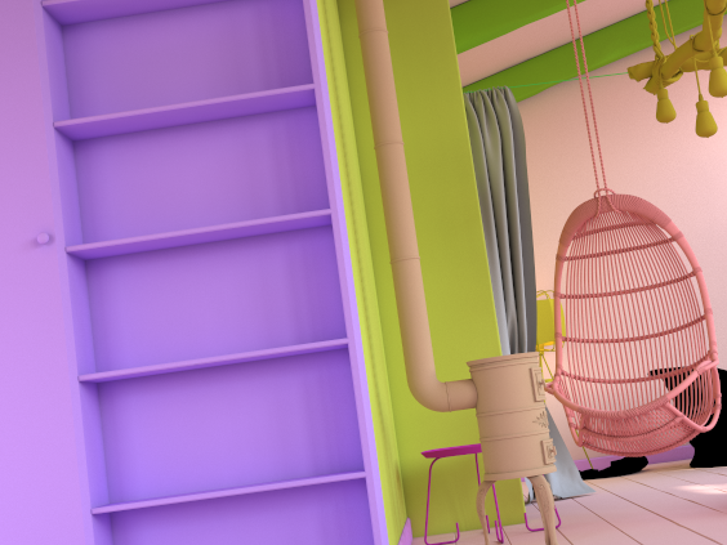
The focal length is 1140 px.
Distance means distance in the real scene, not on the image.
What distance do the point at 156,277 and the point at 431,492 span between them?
240cm

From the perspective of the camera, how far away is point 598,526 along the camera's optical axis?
5.45m

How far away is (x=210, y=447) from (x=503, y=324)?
353 cm

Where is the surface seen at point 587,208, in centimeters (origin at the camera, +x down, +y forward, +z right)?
(-33, 581, 114)

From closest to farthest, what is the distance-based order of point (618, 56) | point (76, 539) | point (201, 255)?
point (76, 539), point (201, 255), point (618, 56)

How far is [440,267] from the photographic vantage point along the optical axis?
6.27 meters

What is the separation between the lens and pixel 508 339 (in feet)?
24.5

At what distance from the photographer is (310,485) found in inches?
166

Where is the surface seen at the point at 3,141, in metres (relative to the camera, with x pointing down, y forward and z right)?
(-0.48, 4.21, -1.32)

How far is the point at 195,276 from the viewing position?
14.3 ft

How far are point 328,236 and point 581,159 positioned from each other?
5.65m

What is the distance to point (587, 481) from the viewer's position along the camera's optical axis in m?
8.38

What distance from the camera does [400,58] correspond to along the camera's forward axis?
6.43m

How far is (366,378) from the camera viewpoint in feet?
14.3

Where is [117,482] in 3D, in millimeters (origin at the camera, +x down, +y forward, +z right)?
(782, 4279, -914)

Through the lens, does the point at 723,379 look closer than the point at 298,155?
No

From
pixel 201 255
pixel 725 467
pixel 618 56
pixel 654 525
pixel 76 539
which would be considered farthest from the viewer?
pixel 618 56

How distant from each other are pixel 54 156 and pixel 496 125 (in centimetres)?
409

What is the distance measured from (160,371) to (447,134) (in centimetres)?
273

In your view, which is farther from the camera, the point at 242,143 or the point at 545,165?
the point at 545,165

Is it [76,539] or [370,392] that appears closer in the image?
[76,539]

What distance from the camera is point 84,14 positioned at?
4.43 m

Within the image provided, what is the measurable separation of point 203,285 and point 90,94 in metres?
0.88
